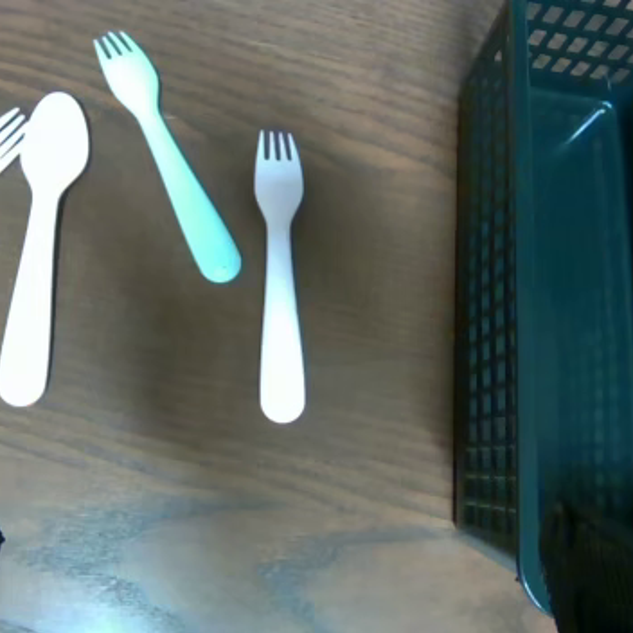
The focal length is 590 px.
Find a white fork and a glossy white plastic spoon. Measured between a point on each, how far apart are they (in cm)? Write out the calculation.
White fork: pixel (279, 180), depth ≈ 31.5 cm
Glossy white plastic spoon: pixel (54, 150), depth ≈ 30.3 cm
Difference across the image ≈ 11.8 cm
Depth difference = 31.5 - 30.3 = 1.2 cm
Straight-line distance = √(difference across the image² + depth difference²) = √(11.8² + 1.2²) = 11.9 cm
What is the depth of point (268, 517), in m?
0.277
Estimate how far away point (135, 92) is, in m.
0.316
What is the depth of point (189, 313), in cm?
29.5
